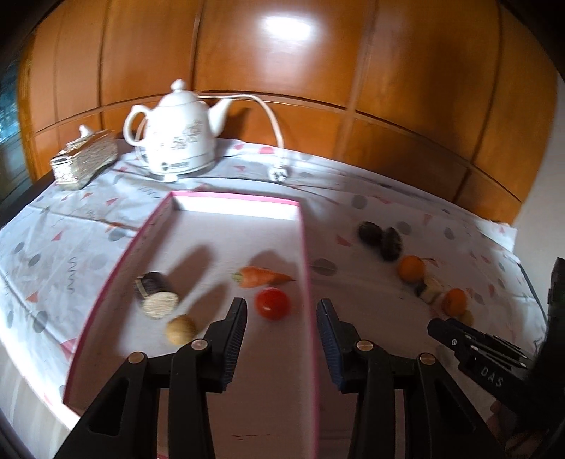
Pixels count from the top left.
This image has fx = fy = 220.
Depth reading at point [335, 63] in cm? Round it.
~33 cm
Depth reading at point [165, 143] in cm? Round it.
~32 cm
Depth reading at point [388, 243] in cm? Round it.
~27 cm
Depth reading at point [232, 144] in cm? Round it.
~46 cm
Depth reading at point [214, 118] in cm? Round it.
~35 cm
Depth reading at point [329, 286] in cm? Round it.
~23 cm
